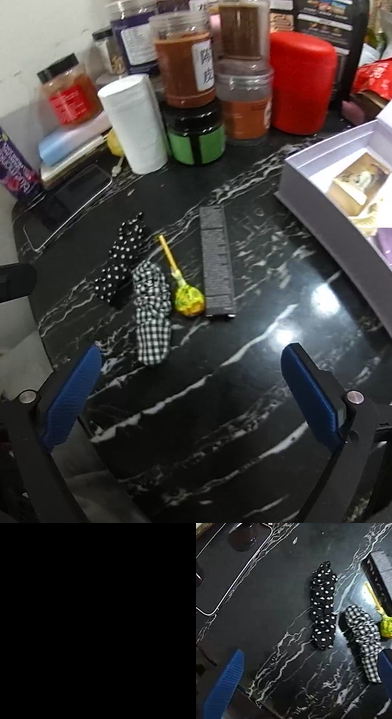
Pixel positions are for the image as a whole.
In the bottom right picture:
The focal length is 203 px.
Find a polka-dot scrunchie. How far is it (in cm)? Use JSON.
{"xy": [323, 603], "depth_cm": 22.4}
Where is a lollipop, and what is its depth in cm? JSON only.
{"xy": [390, 626], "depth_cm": 22.3}
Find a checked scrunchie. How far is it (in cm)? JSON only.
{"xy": [361, 635], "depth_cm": 21.5}
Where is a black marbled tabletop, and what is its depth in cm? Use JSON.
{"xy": [276, 577], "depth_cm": 25.0}
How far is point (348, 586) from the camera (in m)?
0.258
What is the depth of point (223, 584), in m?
0.235
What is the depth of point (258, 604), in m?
0.236
